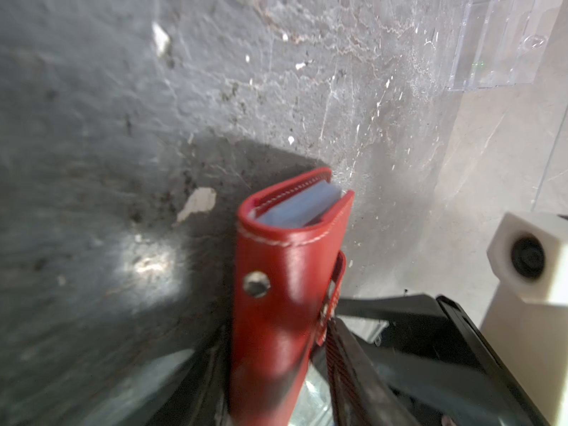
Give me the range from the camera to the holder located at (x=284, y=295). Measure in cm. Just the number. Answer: 7.0
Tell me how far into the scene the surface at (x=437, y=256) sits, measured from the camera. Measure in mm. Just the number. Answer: 609
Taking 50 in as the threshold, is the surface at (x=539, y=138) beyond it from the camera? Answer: no
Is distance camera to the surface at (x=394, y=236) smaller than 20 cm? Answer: no
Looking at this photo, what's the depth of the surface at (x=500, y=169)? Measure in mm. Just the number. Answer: 539
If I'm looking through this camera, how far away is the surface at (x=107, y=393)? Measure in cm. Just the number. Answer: 6.5
